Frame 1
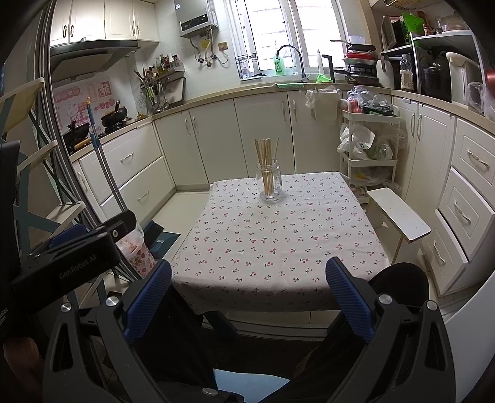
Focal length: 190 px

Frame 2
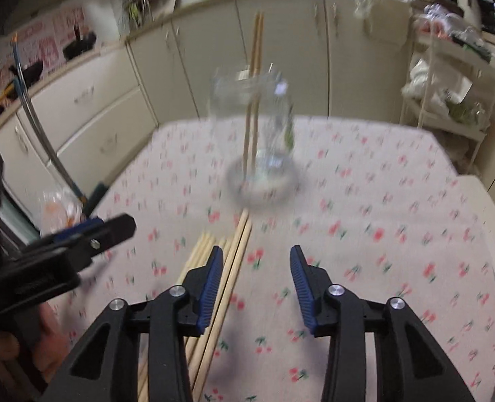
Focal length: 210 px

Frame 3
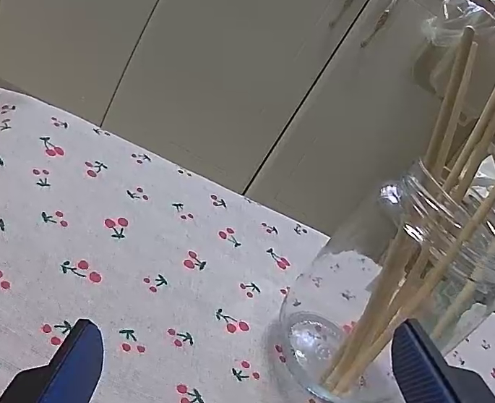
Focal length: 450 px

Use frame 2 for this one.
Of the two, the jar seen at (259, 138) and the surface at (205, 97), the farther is the surface at (205, 97).
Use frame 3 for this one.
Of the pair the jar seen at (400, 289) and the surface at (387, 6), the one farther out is the surface at (387, 6).
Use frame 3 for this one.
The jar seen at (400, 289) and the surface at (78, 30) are 93 centimeters apart.
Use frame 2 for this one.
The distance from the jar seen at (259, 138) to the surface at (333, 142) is 13 centimeters.
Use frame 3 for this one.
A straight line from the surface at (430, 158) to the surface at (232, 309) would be 13 centimeters long.
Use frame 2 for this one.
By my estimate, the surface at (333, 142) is 26 centimeters from the camera.
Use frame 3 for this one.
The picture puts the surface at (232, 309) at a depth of 23 centimeters.
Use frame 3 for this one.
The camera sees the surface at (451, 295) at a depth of 17 centimeters.
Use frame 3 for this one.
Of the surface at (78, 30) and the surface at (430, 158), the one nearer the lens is the surface at (430, 158).
